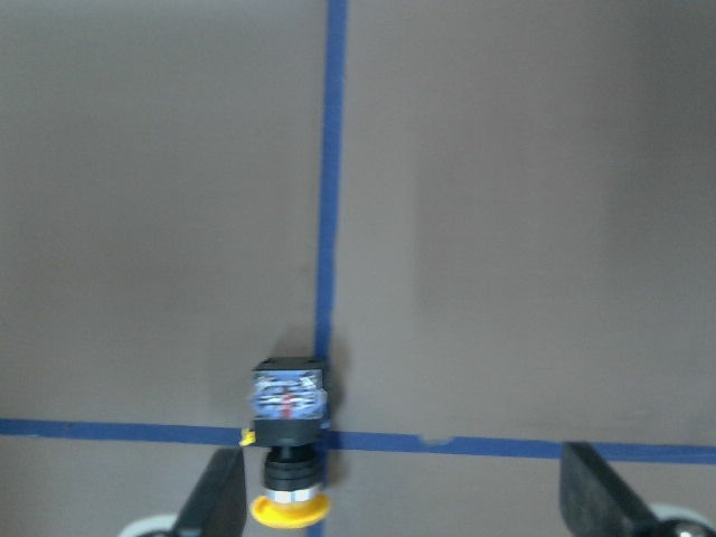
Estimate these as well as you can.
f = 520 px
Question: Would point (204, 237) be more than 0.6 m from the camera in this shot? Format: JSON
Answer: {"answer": false}

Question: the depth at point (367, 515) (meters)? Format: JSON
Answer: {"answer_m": 0.280}

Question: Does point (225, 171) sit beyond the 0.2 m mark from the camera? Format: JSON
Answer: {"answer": true}

